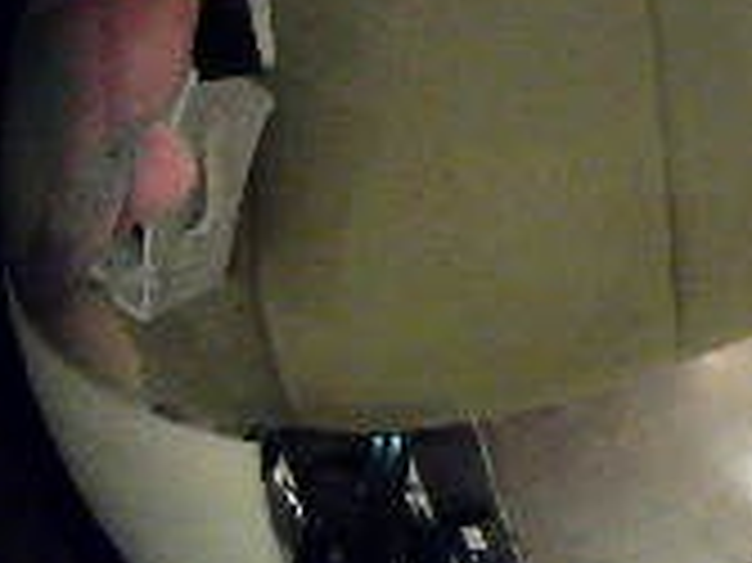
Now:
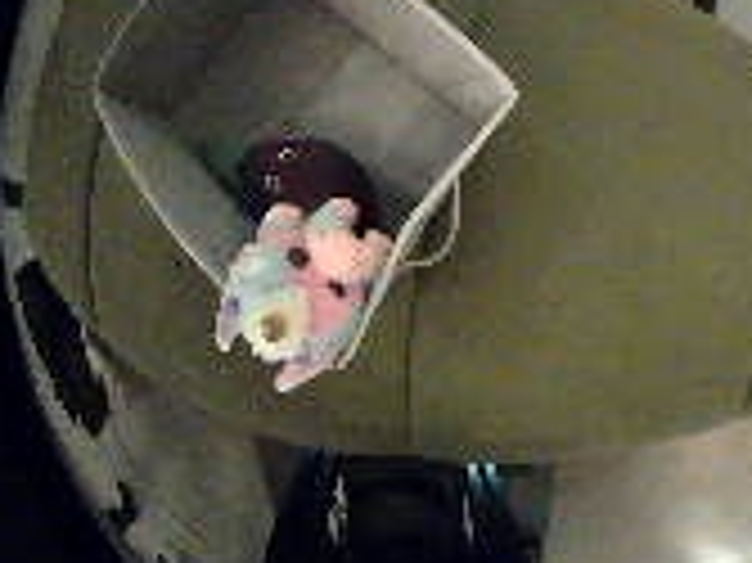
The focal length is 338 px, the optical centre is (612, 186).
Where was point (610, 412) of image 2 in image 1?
[476, 369]
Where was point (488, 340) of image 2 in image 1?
[322, 301]
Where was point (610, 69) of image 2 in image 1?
out of view
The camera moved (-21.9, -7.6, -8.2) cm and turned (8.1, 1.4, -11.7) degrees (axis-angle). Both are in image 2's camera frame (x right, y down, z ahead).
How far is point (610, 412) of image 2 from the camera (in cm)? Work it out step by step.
In image 1: (476, 369)
Lens distortion: too large to triangulate
Depth ≈ 41.1 cm
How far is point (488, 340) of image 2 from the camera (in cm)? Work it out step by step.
In image 1: (322, 301)
Lens distortion: too large to triangulate
Depth ≈ 35.3 cm
